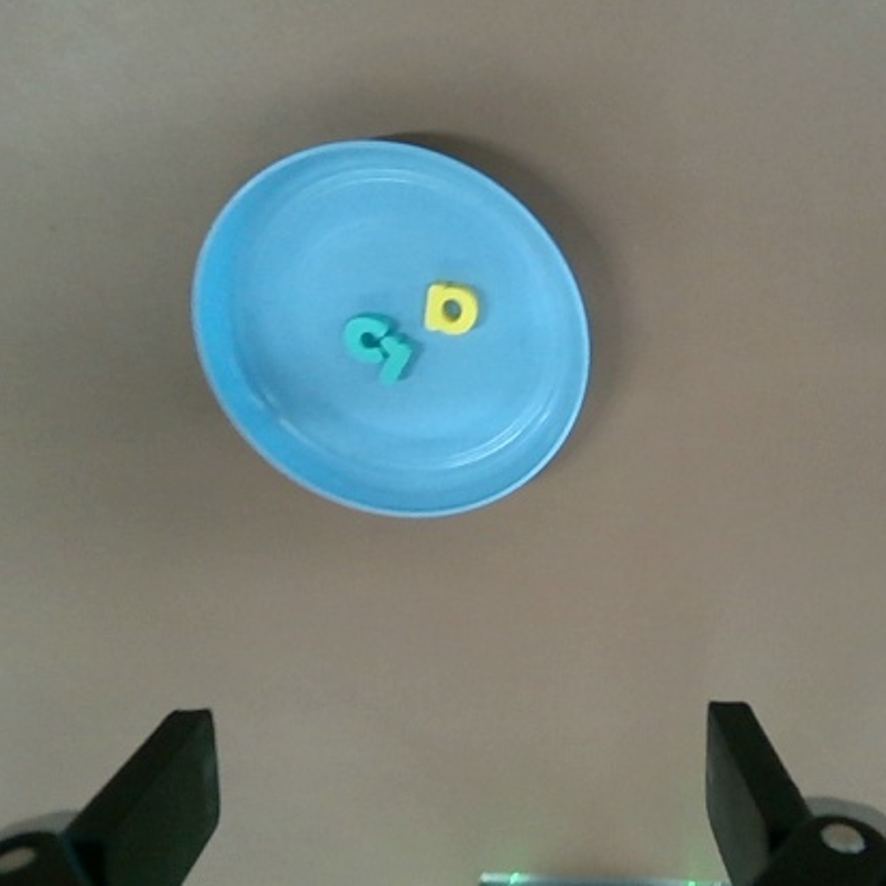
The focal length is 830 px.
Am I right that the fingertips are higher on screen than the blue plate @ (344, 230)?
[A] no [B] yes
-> A
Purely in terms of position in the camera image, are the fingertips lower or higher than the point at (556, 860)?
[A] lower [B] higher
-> B
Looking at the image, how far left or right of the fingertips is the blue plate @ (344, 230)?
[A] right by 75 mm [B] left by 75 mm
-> B
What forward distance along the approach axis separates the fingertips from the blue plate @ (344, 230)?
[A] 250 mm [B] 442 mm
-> A
